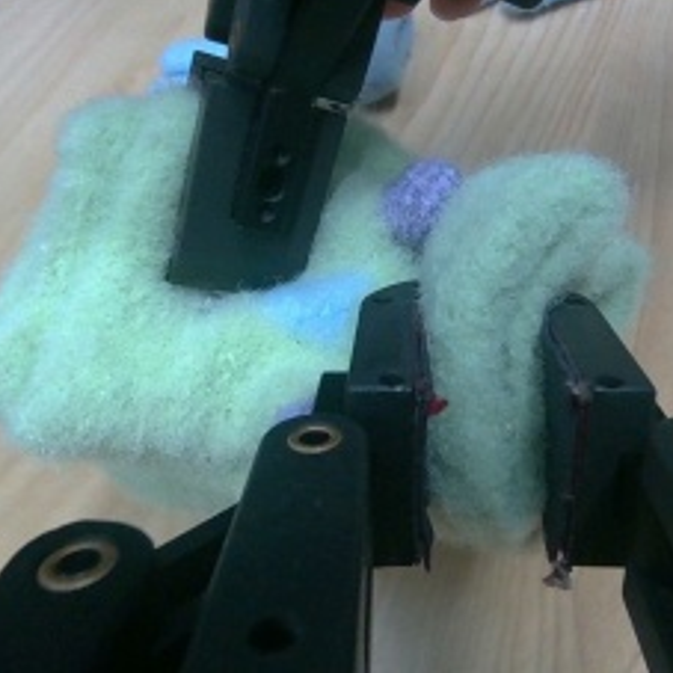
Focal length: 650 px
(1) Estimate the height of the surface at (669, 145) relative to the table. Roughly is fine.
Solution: roughly 0 millimeters
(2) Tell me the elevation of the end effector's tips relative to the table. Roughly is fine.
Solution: roughly 67 millimeters
